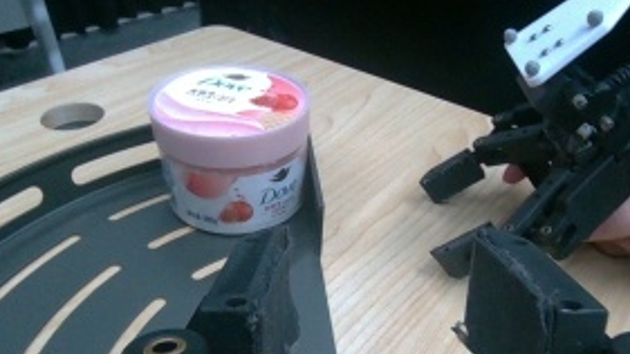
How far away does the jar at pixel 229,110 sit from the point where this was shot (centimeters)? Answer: Its depth is about 28.1 centimeters.
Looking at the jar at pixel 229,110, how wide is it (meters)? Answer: I'd estimate 0.084 meters.
